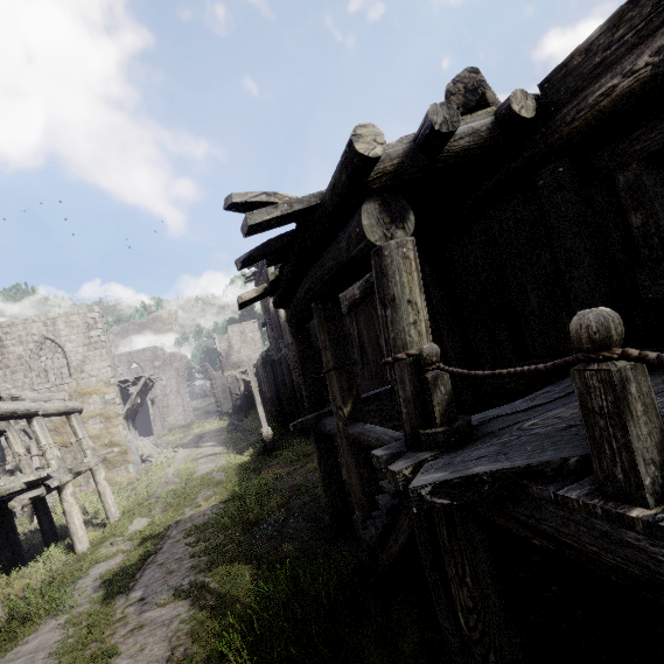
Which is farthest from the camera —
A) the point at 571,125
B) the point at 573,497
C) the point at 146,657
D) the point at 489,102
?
the point at 146,657

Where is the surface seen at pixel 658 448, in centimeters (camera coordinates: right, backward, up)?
(129, -147, -46)

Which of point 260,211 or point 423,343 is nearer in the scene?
point 423,343

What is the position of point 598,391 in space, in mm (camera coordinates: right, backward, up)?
(1107, -1548, -247)

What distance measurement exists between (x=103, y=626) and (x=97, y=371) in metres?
21.0

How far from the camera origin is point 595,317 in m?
1.56

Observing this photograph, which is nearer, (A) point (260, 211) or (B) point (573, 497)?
(B) point (573, 497)

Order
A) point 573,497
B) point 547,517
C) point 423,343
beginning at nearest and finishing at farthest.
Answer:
1. point 573,497
2. point 547,517
3. point 423,343

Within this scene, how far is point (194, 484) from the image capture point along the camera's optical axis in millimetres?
15887

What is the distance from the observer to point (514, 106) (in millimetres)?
3646

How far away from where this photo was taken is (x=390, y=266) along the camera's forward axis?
10.8 feet

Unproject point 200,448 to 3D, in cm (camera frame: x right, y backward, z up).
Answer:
(-946, -2674, -838)

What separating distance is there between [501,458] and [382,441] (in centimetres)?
187

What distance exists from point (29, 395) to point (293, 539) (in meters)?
11.0

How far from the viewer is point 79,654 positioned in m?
5.29

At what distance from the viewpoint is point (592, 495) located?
5.33ft

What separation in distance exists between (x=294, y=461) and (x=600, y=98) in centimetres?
1485

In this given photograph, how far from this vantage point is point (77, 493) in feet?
71.8

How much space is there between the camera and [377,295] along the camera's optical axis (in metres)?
3.45

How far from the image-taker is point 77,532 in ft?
39.1

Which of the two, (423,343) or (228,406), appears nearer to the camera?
(423,343)

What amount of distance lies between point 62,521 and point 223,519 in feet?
44.7

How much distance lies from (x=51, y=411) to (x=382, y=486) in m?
13.8
